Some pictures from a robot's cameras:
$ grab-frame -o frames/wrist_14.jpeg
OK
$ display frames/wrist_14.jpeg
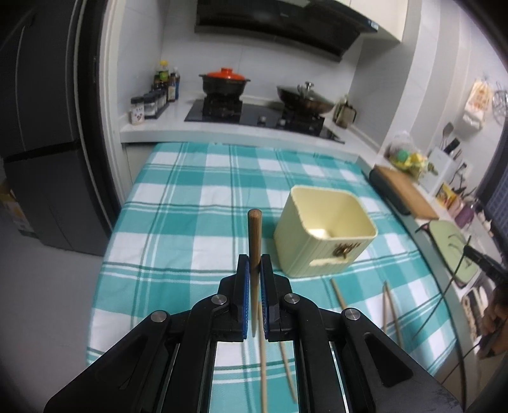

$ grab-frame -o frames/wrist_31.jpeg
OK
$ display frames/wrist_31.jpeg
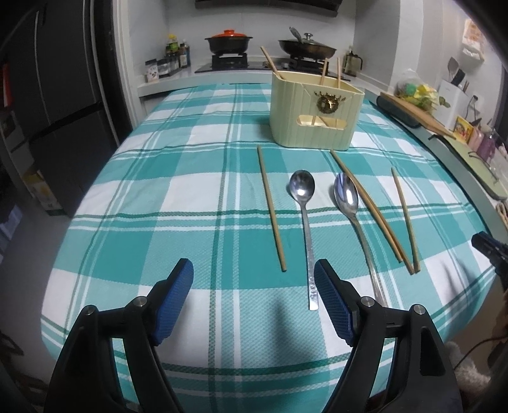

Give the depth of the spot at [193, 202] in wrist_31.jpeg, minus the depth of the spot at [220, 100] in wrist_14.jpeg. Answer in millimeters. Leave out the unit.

-570

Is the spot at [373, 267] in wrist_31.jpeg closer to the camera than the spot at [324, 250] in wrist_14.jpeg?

Yes

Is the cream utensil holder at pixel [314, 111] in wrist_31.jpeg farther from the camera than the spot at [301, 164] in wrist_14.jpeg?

No

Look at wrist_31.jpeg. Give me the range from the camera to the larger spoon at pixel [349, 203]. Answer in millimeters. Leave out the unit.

231

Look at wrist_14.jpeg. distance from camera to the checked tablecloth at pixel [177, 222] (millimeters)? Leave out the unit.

403

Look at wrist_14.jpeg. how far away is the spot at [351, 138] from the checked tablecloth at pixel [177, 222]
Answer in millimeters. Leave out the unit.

1044

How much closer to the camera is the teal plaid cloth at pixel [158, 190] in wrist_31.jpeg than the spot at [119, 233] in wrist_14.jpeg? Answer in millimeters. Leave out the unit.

83

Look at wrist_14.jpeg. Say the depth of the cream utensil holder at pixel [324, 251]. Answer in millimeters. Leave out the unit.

299

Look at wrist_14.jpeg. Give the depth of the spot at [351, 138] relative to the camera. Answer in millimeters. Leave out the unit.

988

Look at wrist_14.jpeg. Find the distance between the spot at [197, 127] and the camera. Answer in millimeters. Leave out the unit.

662

